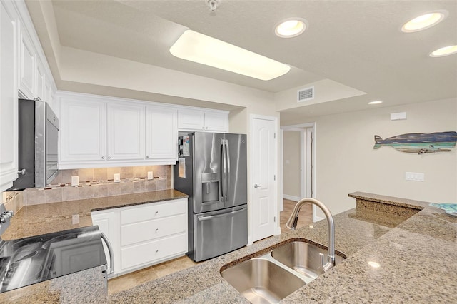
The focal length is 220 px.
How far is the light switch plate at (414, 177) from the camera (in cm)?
317.2
